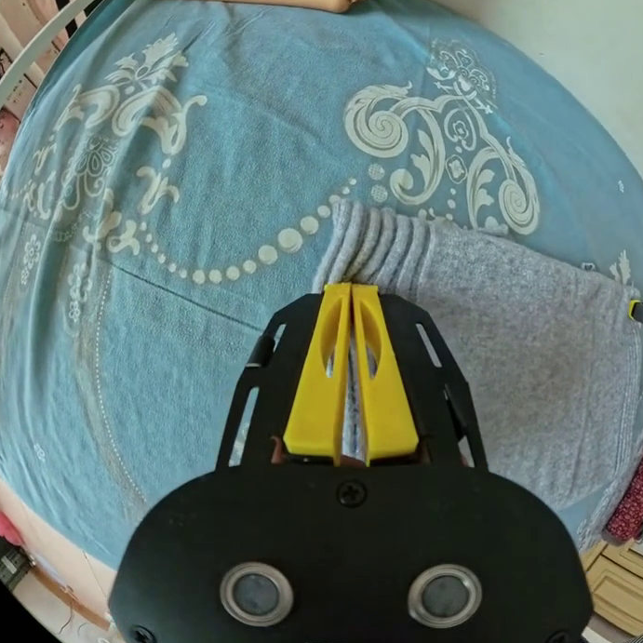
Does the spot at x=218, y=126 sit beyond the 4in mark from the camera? yep
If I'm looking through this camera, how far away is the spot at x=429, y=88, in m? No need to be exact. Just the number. 0.24
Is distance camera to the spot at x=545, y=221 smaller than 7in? nope
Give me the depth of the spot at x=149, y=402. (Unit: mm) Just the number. 240
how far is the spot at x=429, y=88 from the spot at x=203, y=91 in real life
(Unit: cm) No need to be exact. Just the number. 29
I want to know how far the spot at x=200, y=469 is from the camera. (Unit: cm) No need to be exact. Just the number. 25
